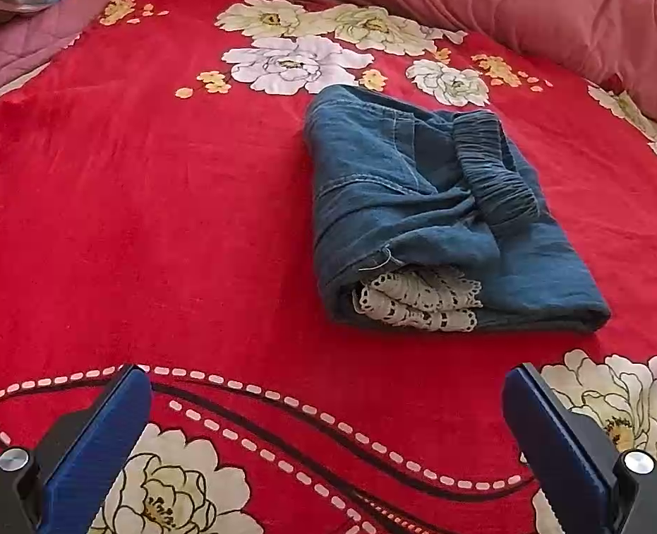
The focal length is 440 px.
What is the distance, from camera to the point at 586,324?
237 millimetres

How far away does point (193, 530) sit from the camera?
14.8cm

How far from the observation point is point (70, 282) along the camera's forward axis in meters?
0.213

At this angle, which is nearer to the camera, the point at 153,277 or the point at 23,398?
the point at 23,398

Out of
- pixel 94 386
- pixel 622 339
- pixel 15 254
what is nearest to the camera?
pixel 94 386

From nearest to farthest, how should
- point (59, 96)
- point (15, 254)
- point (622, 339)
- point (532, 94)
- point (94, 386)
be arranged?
point (94, 386), point (15, 254), point (622, 339), point (59, 96), point (532, 94)

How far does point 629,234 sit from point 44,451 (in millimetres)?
425

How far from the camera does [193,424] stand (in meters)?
0.175

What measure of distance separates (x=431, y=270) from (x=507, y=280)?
63 mm

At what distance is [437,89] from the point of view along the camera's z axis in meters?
0.451

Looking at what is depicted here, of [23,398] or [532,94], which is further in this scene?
[532,94]

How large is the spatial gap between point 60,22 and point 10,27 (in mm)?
80

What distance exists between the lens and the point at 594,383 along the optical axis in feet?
0.693

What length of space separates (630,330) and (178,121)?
0.384 m

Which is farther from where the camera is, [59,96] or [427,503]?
[59,96]

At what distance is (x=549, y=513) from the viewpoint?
0.540 feet

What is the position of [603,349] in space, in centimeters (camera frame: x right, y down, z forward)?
(17.4, 5.3, 23.2)

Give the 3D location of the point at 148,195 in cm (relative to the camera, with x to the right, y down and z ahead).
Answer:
(-12.0, -4.7, 27.1)

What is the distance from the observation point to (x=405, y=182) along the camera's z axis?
0.236m

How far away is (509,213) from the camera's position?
227 millimetres

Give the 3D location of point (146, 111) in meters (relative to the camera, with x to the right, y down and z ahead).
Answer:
(-0.158, -0.134, 0.338)

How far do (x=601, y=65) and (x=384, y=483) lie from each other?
72.3 centimetres

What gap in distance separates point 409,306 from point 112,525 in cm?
17.1
